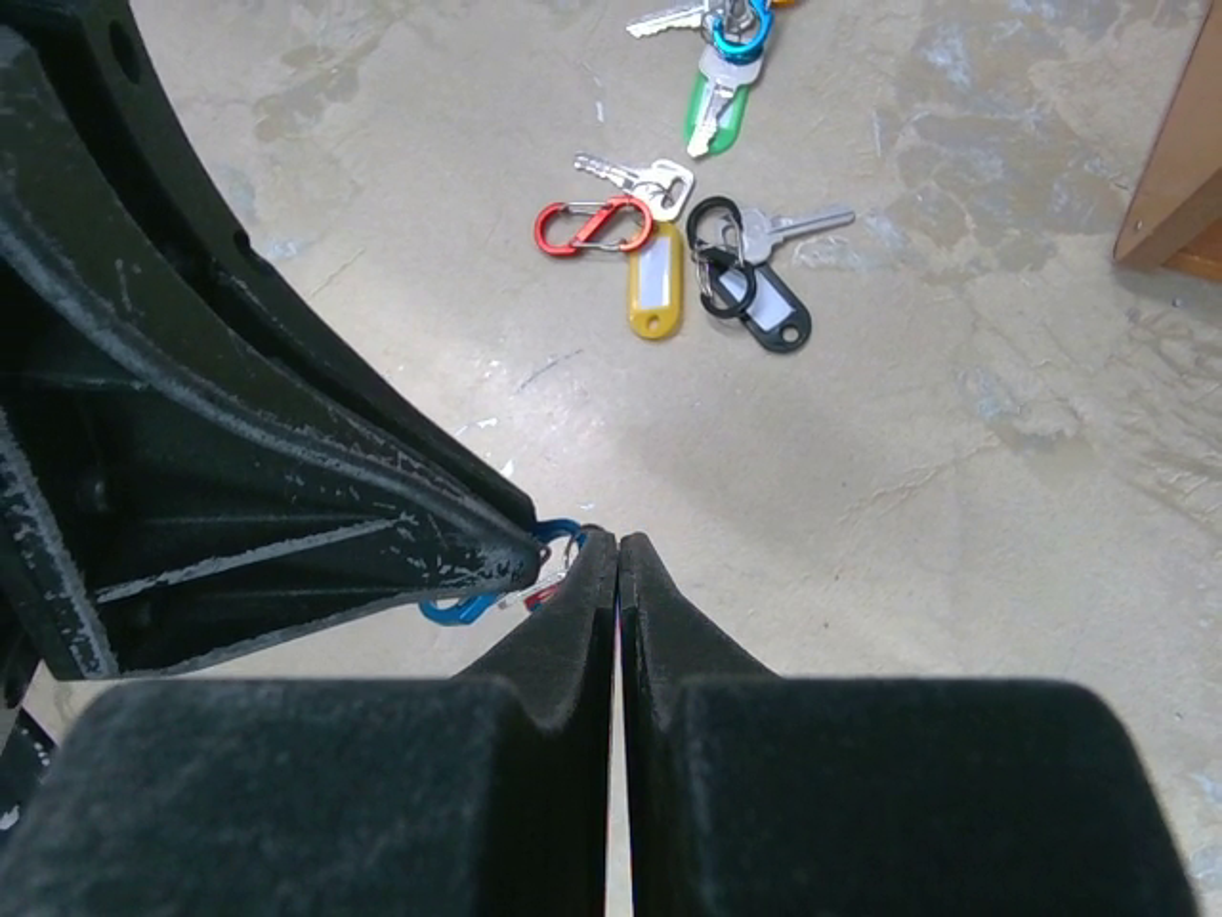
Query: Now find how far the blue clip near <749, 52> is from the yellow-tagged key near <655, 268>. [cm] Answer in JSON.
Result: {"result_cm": 9.4}
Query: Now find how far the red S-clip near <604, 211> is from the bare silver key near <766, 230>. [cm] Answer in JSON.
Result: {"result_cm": 6.6}
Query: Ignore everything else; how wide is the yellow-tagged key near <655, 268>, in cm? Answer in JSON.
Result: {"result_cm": 2.1}
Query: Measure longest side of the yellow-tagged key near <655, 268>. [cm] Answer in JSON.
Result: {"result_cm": 4.7}
